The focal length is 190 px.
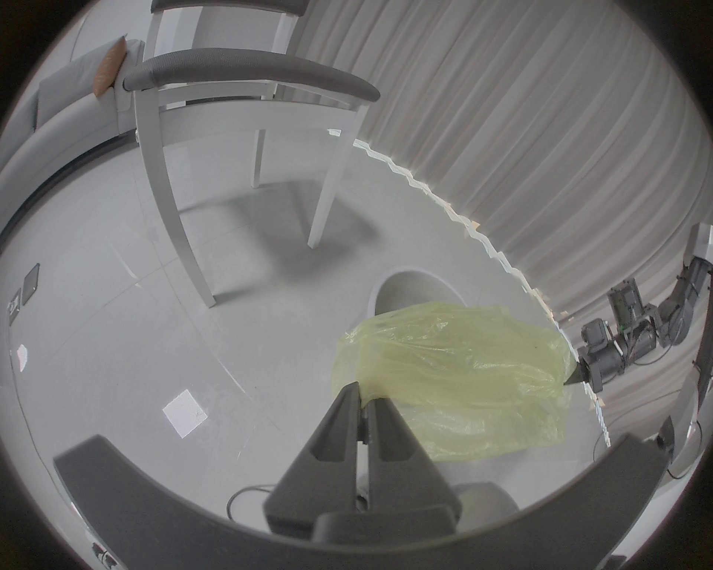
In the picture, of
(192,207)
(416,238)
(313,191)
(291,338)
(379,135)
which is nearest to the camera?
(291,338)

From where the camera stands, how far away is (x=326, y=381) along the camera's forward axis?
394 mm

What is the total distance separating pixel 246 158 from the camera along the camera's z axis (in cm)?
72.7

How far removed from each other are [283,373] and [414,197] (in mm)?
1163

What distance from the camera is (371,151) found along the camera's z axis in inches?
52.35

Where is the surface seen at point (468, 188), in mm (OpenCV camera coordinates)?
(734, -645, 1080)

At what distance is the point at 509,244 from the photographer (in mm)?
1098

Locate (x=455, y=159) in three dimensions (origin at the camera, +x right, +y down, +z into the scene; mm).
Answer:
(649, -831, 1037)

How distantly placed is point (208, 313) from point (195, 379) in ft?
0.487

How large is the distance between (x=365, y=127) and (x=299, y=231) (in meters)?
1.284

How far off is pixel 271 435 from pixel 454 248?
1.070 metres

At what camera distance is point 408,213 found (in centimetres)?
95.2

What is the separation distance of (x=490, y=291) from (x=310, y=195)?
3.212 ft

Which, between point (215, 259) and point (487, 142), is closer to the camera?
point (215, 259)

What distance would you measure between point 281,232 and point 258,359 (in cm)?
38.4

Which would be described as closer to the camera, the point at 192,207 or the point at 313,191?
the point at 192,207

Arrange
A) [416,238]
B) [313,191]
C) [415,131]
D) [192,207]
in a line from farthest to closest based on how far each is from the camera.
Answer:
[415,131] > [416,238] > [313,191] > [192,207]

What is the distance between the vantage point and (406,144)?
114.6cm

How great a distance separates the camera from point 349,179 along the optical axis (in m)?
0.924

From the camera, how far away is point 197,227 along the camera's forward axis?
45.9 cm

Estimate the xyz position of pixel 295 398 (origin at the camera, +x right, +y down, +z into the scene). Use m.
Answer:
(-0.127, 0.231, 0.350)

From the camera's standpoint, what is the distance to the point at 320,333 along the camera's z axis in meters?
0.450

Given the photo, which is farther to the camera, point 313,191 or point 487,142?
point 487,142
